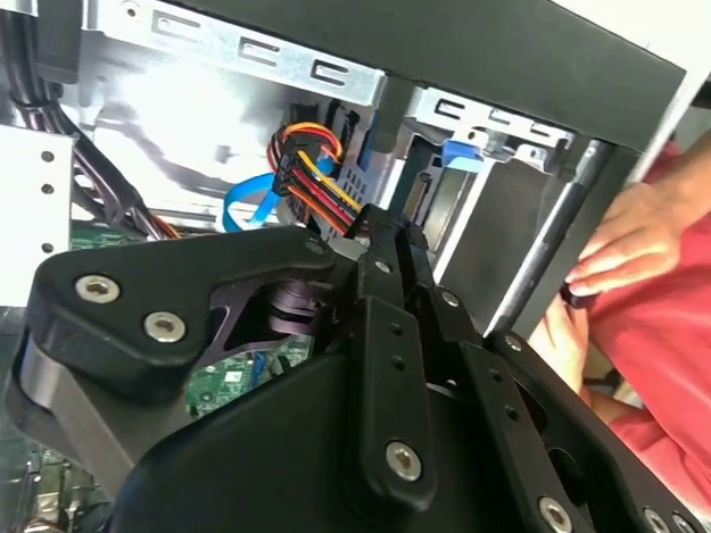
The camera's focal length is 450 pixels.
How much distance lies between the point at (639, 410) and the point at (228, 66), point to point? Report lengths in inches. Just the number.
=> 29.6
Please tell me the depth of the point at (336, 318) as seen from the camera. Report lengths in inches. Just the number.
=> 4.5
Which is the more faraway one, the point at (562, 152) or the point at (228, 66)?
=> point at (562, 152)
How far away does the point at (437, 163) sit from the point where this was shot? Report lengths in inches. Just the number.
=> 7.5
